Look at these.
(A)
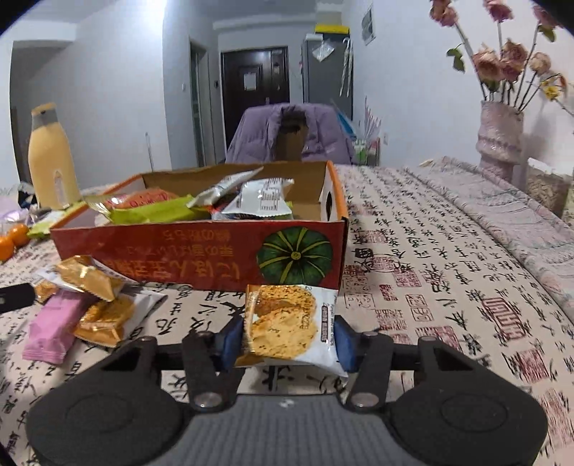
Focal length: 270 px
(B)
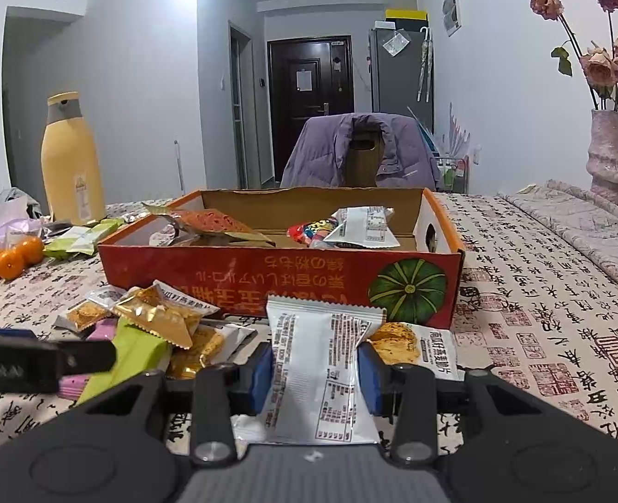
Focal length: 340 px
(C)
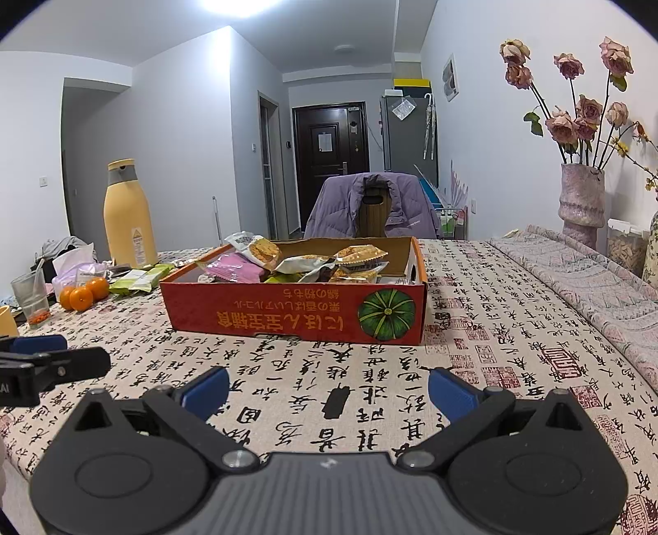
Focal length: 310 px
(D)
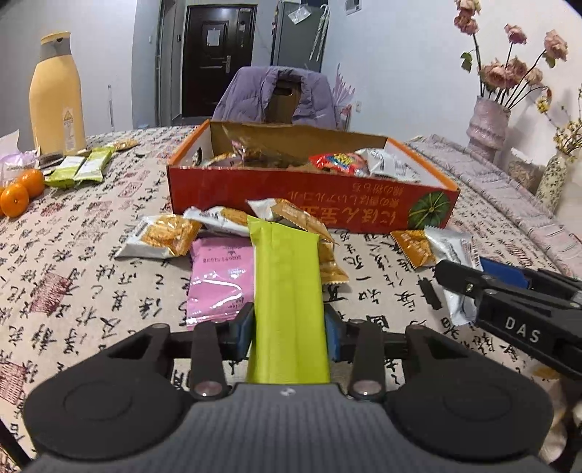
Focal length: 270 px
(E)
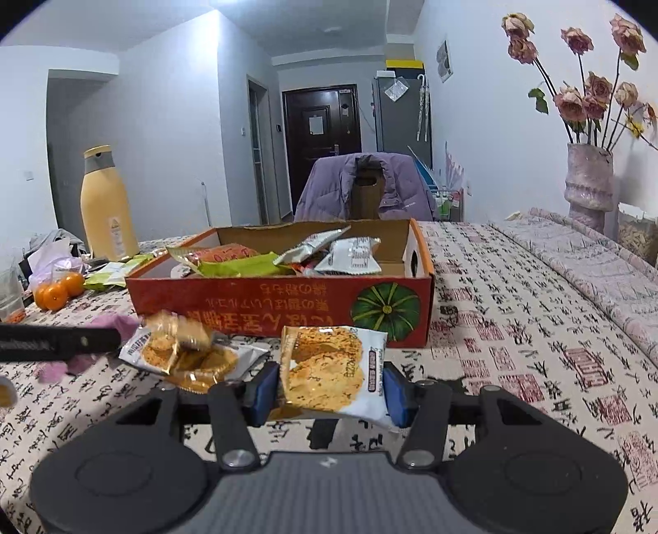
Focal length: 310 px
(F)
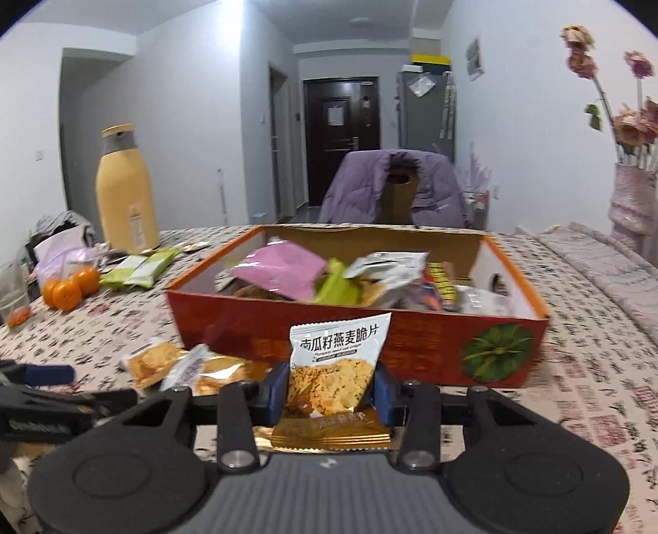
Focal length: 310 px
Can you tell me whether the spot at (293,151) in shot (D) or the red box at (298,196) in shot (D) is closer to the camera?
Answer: The red box at (298,196) in shot (D), I think.
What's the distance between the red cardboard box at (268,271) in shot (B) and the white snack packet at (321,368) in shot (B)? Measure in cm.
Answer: Best guess: 13.2cm.
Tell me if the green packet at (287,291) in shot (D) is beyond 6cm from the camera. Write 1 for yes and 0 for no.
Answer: 1
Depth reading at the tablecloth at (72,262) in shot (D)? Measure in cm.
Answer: Maybe 20.9cm.
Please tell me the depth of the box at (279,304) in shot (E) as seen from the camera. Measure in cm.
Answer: Roughly 26.8cm from the viewpoint.
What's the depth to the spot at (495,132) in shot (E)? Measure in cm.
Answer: Somewhere near 120.3cm.
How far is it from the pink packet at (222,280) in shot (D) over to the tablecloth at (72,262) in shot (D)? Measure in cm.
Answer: roughly 16.8cm
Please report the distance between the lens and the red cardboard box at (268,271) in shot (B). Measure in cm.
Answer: Approximately 26.1cm.
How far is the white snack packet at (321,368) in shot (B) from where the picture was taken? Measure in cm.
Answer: That's 13.9cm.
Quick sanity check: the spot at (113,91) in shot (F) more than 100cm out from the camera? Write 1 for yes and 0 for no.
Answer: 1
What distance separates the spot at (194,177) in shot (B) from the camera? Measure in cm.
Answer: About 283.6cm.
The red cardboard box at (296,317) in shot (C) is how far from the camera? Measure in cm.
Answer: It's about 33.2cm away.
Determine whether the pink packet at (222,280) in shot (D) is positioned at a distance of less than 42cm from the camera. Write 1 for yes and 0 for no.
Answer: 1
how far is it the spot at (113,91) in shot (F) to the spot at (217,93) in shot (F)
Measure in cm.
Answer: 149.1cm or so.
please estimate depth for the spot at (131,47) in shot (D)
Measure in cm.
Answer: Maybe 175.6cm.
